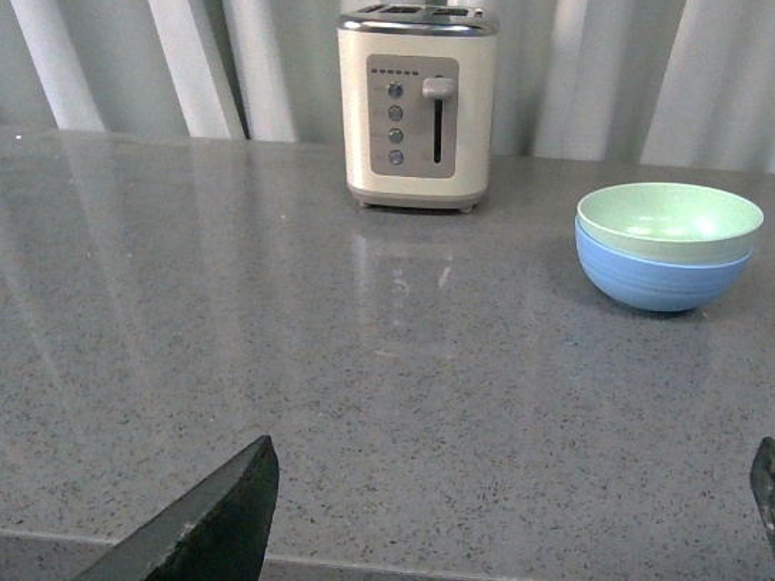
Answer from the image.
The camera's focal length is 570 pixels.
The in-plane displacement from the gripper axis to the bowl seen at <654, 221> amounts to 15.8 centimetres to the right and 8.5 centimetres down.
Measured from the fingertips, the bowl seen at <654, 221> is 42.5 centimetres away.
